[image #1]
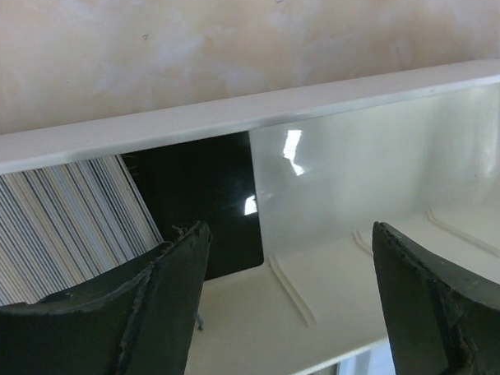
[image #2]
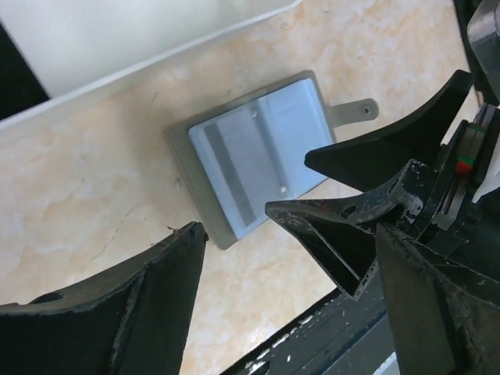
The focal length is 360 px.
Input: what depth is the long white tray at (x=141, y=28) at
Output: 25.9 cm
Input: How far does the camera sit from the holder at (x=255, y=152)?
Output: 30.2 cm
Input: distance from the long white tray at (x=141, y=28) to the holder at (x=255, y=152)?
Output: 12.4 cm
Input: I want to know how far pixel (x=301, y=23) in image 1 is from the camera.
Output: 17.3 cm
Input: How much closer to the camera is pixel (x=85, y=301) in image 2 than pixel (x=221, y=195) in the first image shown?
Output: 10.8 cm
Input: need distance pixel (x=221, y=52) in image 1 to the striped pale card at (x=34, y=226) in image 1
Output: 11.5 cm
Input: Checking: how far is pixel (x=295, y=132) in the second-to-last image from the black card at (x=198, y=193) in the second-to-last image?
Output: 6.0 cm
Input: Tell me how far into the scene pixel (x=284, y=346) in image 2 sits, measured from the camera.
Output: 33.7 cm
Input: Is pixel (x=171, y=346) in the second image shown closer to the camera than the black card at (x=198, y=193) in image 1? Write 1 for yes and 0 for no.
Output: 1
